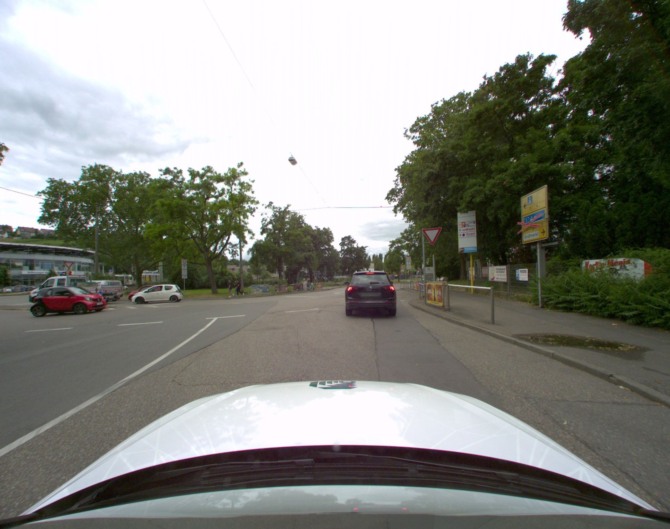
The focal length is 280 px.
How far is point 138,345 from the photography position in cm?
651

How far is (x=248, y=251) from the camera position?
35561 mm

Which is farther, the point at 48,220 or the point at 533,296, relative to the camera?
the point at 48,220

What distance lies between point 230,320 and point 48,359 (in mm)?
4928

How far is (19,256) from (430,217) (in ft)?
356

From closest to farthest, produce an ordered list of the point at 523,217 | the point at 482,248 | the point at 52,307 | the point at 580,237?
the point at 580,237 → the point at 523,217 → the point at 52,307 → the point at 482,248

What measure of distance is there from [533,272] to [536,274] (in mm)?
243

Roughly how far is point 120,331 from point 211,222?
24.6 meters

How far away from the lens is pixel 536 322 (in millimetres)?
7378

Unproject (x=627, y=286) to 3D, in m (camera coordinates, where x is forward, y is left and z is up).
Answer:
(6.64, -6.71, -0.51)

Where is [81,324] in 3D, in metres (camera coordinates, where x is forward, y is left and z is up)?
(10.90, 10.06, -2.33)

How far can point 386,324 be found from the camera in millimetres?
8123

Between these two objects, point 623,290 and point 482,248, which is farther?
point 482,248

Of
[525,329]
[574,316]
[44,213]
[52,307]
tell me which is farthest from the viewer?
[44,213]

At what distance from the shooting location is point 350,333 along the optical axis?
22.8 ft

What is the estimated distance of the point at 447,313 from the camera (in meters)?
9.36

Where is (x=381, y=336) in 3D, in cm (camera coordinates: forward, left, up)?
(656, -106, -166)

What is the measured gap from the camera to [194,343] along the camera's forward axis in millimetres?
6348

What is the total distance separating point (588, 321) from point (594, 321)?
0.54 feet

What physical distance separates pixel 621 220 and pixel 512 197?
4.34m

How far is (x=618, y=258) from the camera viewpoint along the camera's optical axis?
25.4 feet

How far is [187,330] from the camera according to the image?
8.37 m
